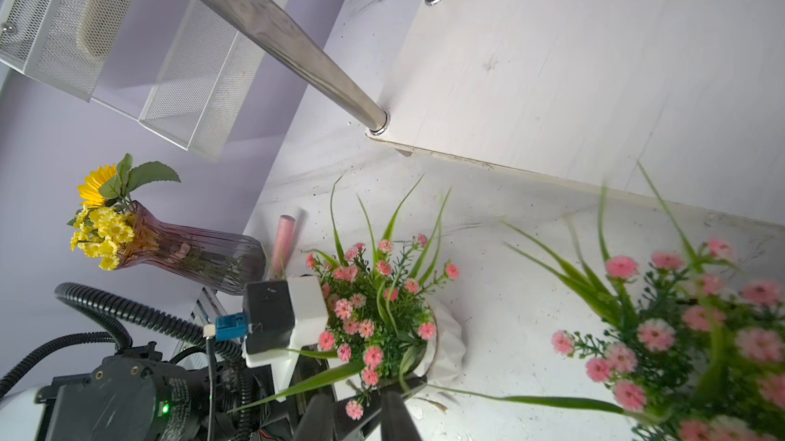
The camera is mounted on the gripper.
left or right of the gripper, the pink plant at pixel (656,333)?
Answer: right
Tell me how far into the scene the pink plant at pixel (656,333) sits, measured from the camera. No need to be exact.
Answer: 13 cm
